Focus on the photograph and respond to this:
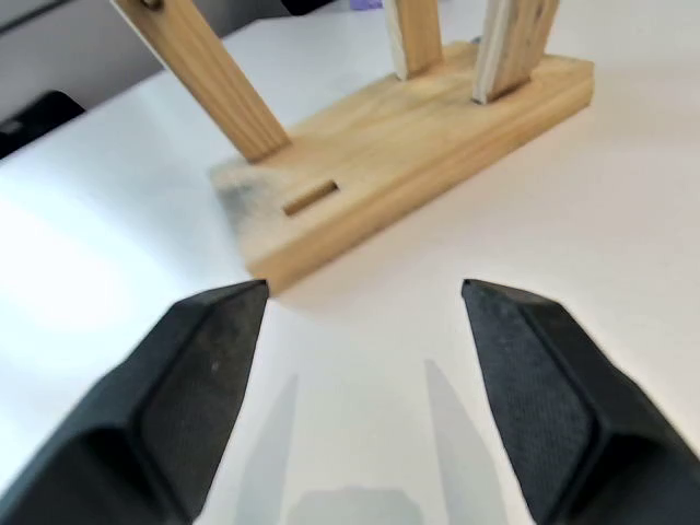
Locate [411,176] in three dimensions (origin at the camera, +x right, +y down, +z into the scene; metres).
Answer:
(0.032, -0.056, 0.182)

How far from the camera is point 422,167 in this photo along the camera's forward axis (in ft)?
0.594

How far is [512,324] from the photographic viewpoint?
0.070 meters

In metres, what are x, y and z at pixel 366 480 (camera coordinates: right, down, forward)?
(0.004, 0.067, 0.110)

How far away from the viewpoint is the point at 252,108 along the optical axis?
0.219 metres

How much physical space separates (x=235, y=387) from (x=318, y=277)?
0.105 metres

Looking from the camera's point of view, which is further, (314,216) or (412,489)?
(314,216)

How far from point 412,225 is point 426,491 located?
0.412 ft

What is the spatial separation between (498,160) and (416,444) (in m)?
0.169

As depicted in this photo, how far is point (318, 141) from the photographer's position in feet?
0.774

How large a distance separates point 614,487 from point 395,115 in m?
0.229

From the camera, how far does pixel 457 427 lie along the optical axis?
112 mm

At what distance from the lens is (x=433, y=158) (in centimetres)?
18.1

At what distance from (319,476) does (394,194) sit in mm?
137

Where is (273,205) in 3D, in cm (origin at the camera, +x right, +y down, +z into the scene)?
(-4.8, -4.4, 19.8)

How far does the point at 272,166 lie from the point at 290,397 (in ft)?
0.527

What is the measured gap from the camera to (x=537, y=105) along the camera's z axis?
0.193 metres

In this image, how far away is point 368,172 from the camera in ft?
0.632

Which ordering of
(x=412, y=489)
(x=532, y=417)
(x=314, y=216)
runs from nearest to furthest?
1. (x=532, y=417)
2. (x=412, y=489)
3. (x=314, y=216)

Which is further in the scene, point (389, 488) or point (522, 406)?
point (389, 488)

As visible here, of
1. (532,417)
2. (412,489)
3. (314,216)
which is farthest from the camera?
(314,216)

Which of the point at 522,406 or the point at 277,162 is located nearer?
the point at 522,406

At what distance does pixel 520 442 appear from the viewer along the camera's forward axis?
0.068 metres
